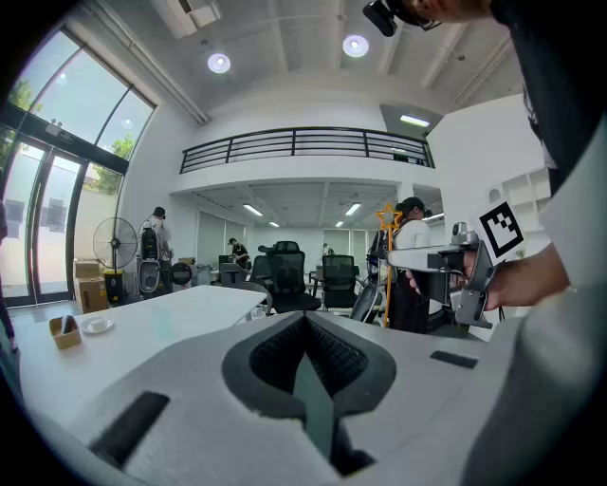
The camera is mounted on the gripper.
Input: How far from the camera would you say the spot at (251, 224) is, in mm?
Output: Maybe 6783 mm.
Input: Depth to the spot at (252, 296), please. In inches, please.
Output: That's 36.5 in.
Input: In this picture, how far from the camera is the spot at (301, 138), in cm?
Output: The depth is 286.4 cm.
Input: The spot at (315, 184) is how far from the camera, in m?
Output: 3.352 m, roughly.
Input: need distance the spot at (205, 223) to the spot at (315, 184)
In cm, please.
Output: Somewhere around 399.4 cm.
